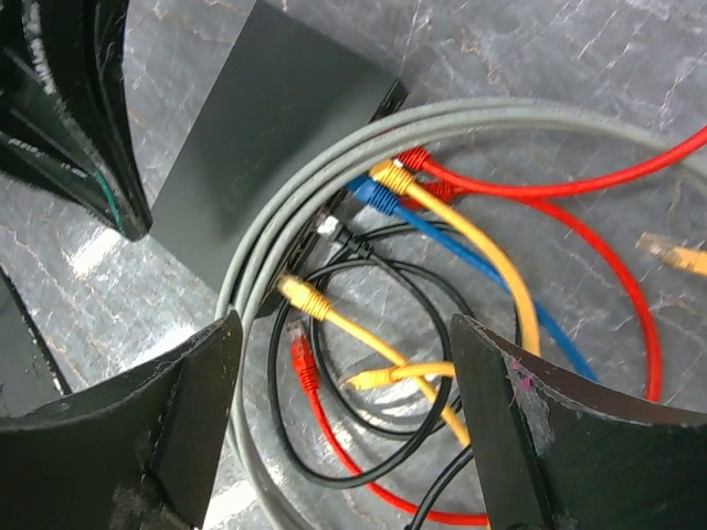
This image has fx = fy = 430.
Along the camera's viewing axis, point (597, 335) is 0.22 meters out.
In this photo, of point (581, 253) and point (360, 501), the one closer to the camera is point (581, 253).
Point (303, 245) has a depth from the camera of 0.26 meters.
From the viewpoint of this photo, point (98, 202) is 0.20 meters away.
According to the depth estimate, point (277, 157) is 0.25 meters from the camera.
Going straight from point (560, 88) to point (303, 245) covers 0.16 meters.
